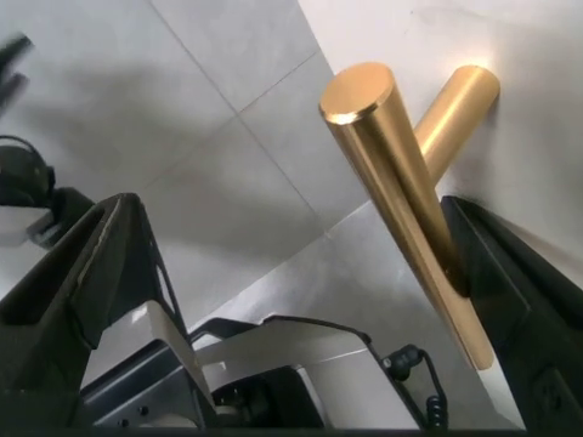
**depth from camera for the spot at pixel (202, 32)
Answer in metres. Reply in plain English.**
In camera coordinates, the spot at pixel (202, 32) has a depth of 0.524 metres.

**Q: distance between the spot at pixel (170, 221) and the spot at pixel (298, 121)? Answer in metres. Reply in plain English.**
Straight-line distance, the spot at pixel (170, 221) to the spot at pixel (298, 121): 0.311 metres.

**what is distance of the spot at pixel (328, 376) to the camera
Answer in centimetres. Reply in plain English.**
The distance from the camera to the spot at pixel (328, 376) is 49.7 centimetres.

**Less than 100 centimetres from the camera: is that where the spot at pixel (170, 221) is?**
yes

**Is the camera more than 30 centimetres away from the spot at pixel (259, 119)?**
yes

